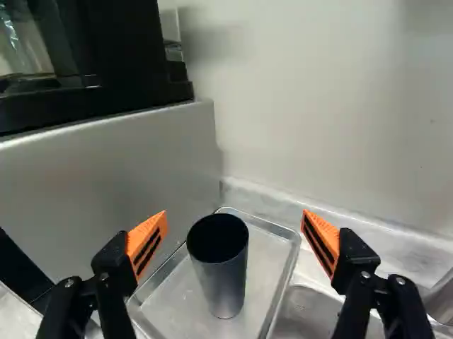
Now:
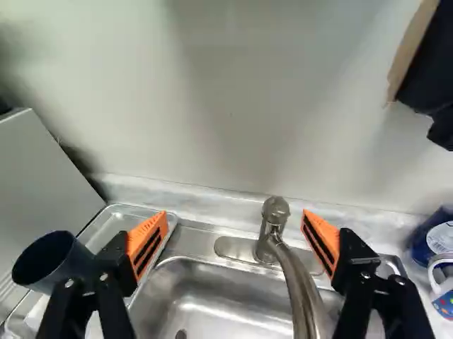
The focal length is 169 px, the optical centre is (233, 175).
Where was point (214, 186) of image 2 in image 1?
[354, 209]
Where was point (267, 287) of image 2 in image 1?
out of view
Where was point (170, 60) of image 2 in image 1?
[378, 61]
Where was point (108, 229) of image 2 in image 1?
hidden
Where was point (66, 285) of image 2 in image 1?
on the gripper
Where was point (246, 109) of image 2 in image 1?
out of view
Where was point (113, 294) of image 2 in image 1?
on the gripper
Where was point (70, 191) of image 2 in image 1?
[207, 182]
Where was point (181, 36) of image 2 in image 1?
[404, 38]
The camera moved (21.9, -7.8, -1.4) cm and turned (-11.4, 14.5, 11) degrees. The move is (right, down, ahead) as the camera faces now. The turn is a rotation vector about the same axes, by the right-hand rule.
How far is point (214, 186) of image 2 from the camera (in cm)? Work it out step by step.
In image 1: (354, 209)
Lens distortion: small
Corrected for the turn = (354, 209) rotated by (11.4, -14.5, -11) degrees = (298, 156)
Parallax in x = 298 - 214 = 84 px
Pixels from centre = 298 - 233 = 65 px
Depth = (focal length * move right - pixels from centre * move ahead) / parallax = (169 * 21.9 - 65 * (-1.4)) / 84 = (3701.1 - (-91)) / 84 = 3792.1 / 84 = 45.1 cm
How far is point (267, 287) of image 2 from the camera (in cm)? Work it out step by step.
In image 1: out of view, so can't triangulate
Estimated depth: about 39.9 cm
